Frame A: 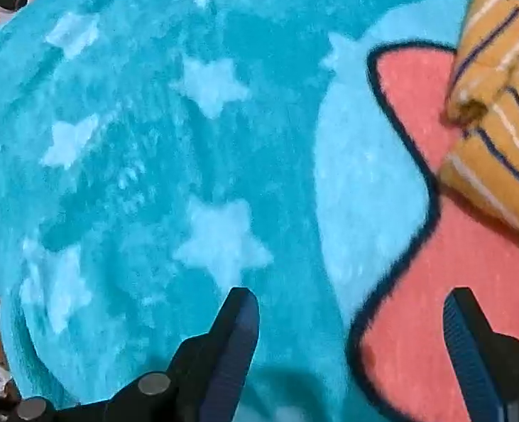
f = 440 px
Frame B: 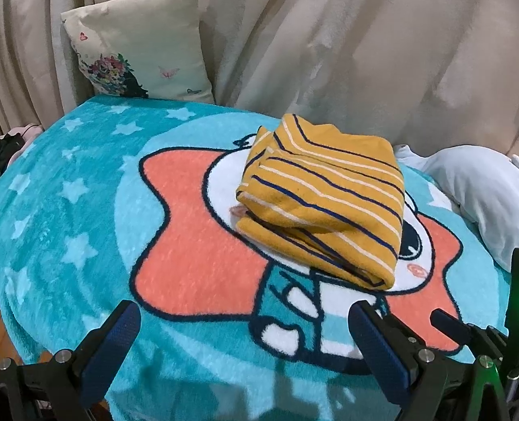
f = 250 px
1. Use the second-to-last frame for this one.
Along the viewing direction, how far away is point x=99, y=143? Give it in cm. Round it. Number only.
27
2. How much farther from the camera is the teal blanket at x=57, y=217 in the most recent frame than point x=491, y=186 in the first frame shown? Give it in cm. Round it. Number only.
4
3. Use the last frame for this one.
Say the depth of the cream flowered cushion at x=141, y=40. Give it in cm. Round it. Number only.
33
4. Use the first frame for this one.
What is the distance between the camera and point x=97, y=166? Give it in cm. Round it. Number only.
27
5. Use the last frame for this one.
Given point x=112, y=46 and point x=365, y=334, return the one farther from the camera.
point x=112, y=46
